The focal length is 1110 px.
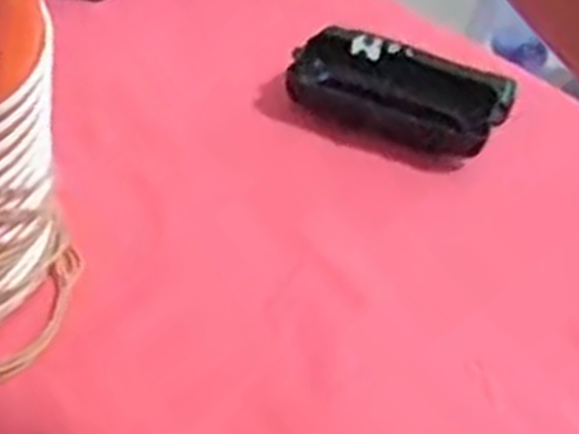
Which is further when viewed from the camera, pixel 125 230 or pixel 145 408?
pixel 125 230

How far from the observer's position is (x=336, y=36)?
0.667m

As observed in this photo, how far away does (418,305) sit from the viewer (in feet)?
1.803

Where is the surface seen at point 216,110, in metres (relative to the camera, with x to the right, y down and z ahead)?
(-0.042, -0.061, 0.638)

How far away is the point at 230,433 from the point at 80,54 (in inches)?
10.85

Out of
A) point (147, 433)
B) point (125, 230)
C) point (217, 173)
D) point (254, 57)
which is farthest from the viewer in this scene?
point (254, 57)

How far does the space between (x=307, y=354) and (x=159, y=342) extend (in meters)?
0.065

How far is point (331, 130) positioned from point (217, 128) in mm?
63

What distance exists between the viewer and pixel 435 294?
556 millimetres

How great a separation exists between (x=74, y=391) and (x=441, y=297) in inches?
7.37

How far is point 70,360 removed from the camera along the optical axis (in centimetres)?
47.1

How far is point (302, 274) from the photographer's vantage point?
545 mm

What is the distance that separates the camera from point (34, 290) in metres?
0.499

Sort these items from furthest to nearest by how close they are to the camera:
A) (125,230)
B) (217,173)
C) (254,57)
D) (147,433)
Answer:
(254,57), (217,173), (125,230), (147,433)

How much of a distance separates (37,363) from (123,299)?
0.055 metres

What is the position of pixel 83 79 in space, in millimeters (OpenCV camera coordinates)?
(-116, -79, 626)

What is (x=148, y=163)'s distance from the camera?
0.582 meters

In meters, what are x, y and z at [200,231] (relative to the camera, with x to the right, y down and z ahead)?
(-0.044, 0.007, 0.554)

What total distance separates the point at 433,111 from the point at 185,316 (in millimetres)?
212

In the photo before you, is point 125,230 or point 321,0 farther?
point 321,0

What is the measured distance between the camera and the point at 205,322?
504mm

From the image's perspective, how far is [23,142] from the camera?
43.9 cm

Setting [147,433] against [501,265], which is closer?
[147,433]
